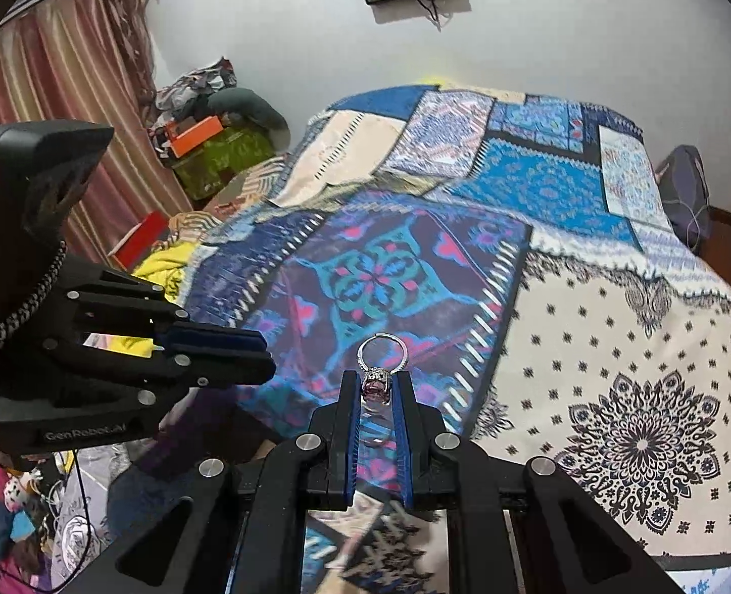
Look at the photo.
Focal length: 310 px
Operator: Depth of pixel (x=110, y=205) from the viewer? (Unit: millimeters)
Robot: 1296 mm
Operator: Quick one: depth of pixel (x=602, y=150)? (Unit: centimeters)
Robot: 40.4 cm
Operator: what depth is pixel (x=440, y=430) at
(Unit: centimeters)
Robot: 8.4 cm
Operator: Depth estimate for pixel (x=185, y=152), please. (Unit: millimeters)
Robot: 1260 mm
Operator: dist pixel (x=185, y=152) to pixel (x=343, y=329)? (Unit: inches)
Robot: 61.3 in
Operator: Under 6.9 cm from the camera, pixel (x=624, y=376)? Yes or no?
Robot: no
